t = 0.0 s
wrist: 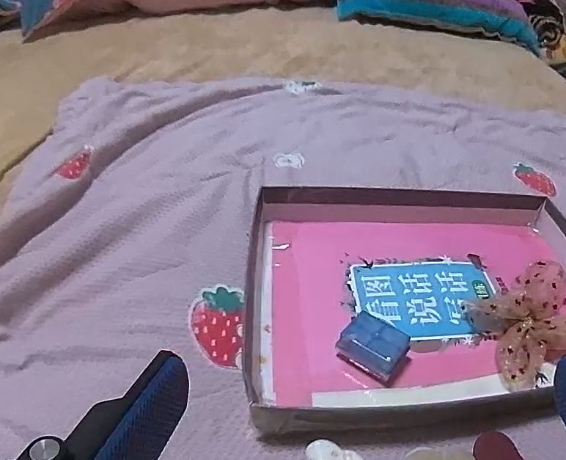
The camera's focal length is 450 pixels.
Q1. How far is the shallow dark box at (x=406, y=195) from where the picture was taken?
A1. 42.4 centimetres

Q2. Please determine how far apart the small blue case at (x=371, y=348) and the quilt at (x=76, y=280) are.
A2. 24.4 centimetres

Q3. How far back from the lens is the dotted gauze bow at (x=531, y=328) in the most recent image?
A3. 30.2 centimetres

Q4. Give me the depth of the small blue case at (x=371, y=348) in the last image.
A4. 28.9 centimetres

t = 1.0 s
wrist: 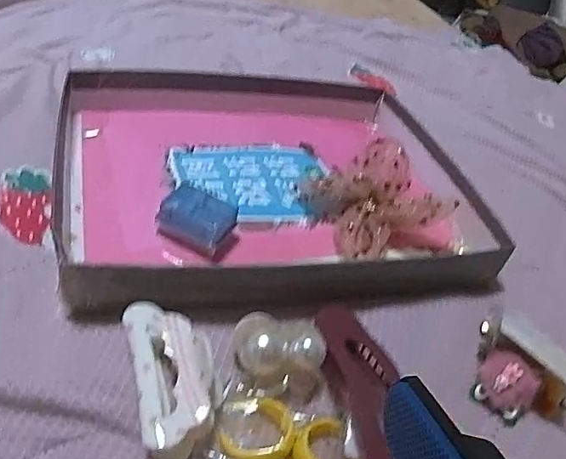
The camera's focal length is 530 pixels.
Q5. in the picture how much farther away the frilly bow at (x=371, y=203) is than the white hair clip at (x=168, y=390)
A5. 15.4 centimetres

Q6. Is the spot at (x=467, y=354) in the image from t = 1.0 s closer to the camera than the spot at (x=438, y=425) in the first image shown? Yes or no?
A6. No

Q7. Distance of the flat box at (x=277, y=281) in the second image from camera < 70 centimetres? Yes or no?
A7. Yes

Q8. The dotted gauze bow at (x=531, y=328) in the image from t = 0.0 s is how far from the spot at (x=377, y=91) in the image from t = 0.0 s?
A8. 48.7 centimetres

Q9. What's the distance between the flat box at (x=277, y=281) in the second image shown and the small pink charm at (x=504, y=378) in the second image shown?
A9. 15.0 centimetres

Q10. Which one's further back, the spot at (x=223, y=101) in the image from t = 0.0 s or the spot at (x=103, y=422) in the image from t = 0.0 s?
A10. The spot at (x=223, y=101) in the image from t = 0.0 s

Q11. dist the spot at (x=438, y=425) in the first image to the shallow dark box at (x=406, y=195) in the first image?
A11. 23.1 centimetres

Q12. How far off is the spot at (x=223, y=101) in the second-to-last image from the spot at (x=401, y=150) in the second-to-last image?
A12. 25.6 centimetres

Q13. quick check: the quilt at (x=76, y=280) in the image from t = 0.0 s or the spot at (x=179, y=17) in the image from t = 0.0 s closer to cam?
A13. The quilt at (x=76, y=280) in the image from t = 0.0 s

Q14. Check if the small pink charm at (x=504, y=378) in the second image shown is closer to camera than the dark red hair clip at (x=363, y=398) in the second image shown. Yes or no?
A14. No

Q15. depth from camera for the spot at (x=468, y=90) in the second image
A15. 66.3 centimetres

